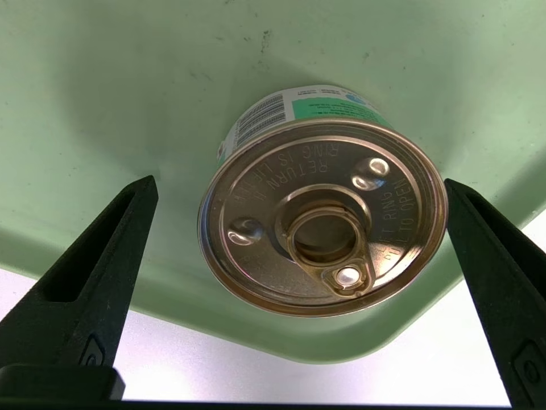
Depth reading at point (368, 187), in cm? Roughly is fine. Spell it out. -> Ten centimetres.
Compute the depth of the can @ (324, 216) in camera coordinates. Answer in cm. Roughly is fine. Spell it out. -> Ten centimetres.
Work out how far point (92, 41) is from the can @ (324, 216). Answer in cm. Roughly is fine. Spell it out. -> Eight centimetres.
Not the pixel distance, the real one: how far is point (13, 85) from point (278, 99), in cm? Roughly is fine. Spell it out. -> Eight centimetres.
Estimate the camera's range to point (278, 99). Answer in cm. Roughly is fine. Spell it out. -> Ten centimetres.
